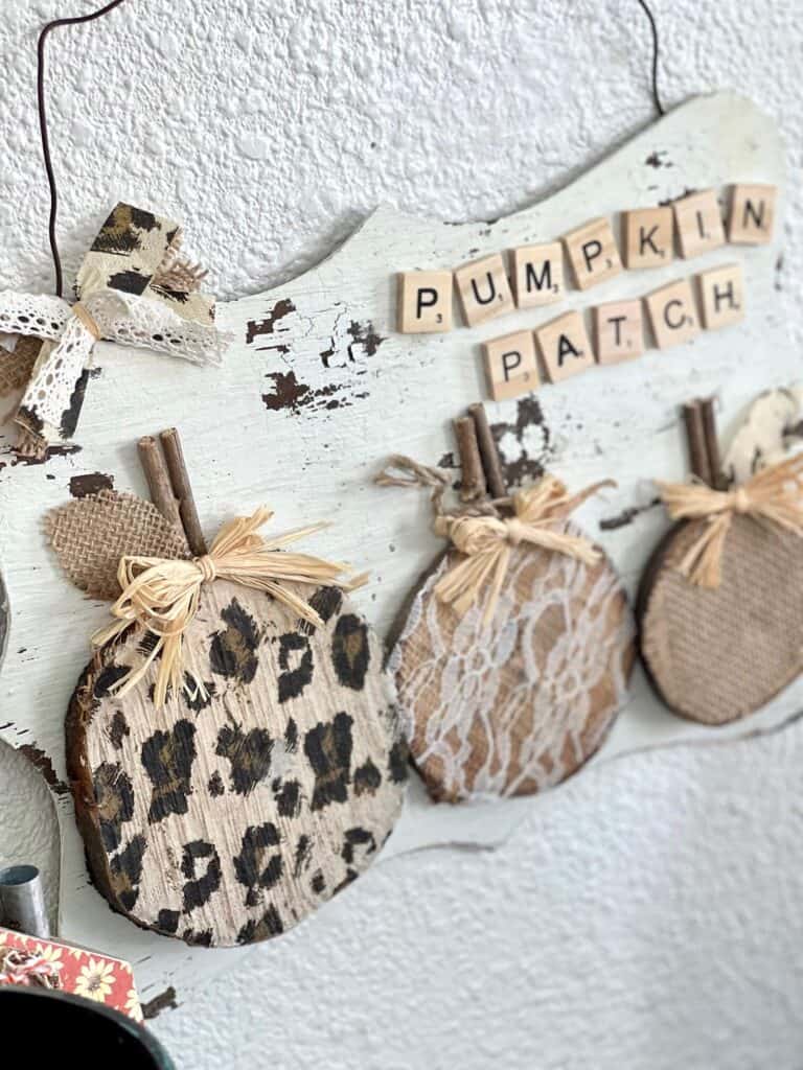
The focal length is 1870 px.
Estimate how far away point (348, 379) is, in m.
0.507
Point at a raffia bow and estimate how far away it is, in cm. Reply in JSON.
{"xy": [184, 583], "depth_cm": 47.1}
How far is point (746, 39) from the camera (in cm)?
56.2
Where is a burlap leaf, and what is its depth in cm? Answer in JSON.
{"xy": [109, 538], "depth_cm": 47.2}
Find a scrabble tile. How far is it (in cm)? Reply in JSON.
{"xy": [592, 254], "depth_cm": 53.9}
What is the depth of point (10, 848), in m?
0.478
